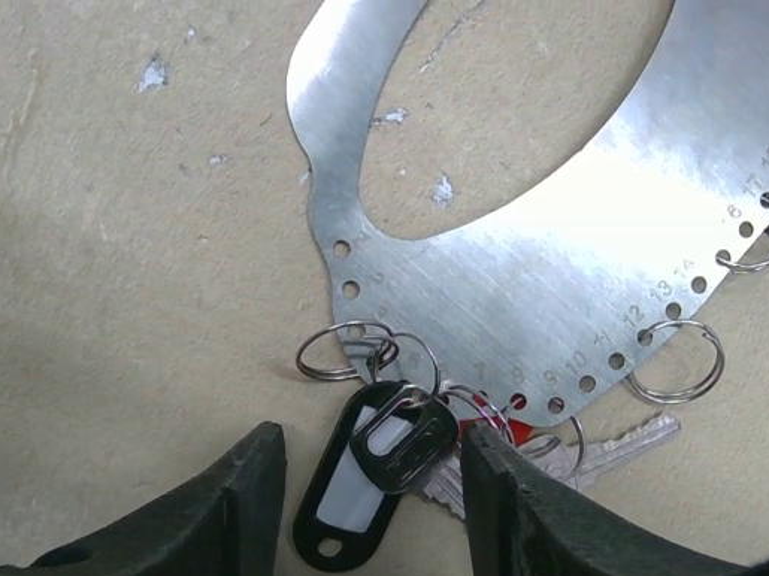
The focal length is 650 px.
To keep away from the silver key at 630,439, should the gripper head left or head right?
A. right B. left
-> B.
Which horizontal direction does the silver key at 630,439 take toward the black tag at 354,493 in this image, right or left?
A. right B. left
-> B.
